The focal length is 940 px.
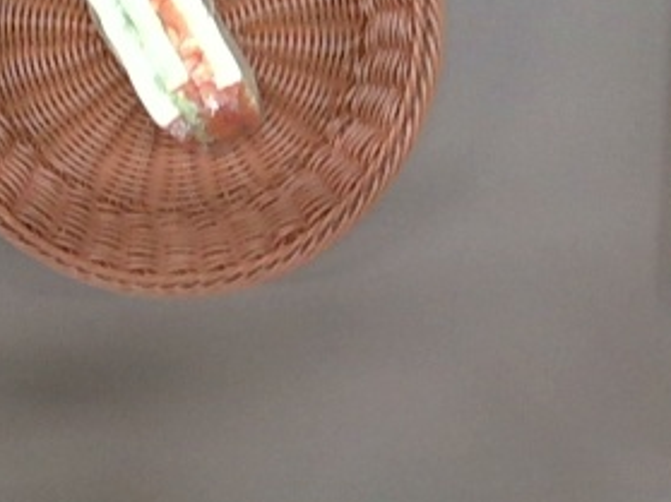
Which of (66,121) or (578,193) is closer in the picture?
(66,121)

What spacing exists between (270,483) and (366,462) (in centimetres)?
6.9

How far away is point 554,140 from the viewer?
0.605 m

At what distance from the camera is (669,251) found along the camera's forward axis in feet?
2.089

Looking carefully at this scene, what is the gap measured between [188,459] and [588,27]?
377mm

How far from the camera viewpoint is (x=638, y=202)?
2.046 ft

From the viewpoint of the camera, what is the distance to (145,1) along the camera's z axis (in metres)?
0.461

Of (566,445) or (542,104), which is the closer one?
(542,104)

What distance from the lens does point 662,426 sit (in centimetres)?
67.4

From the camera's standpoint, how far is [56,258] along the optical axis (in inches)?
20.72

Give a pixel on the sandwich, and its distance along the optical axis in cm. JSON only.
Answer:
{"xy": [162, 10], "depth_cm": 45.7}

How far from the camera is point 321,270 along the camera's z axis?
608 mm

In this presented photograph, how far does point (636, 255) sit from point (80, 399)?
37.8 centimetres

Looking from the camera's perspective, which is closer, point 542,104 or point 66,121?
point 66,121

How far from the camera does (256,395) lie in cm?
62.7

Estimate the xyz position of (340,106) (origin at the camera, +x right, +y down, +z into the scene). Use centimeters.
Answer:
(0.1, -8.5, 56.5)

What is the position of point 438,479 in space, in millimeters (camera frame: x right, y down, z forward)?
(71, 161, 664)

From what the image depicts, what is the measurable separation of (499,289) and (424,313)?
0.051 meters
